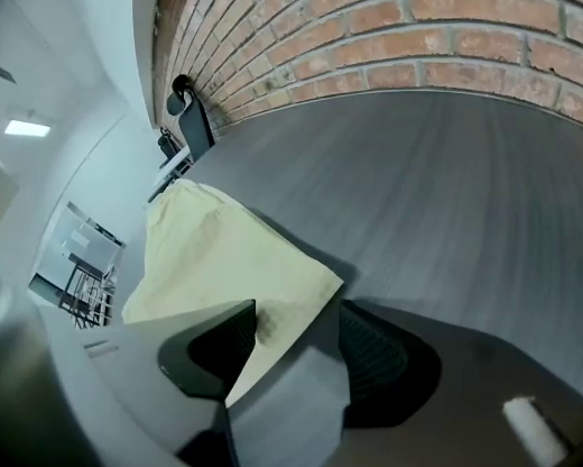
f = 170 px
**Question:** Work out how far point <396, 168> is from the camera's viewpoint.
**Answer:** about 14.5 centimeters

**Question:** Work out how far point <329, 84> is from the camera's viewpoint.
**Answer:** about 31.0 centimeters

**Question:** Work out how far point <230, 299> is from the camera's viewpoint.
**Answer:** about 12.9 centimeters

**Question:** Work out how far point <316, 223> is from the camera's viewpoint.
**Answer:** about 15.8 centimeters

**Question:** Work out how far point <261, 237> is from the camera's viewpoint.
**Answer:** about 13.8 centimeters

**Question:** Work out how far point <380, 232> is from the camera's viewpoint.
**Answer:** about 12.3 centimeters

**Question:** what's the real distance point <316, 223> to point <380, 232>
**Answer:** about 5.8 centimeters

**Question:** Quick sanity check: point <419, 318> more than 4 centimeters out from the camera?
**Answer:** yep

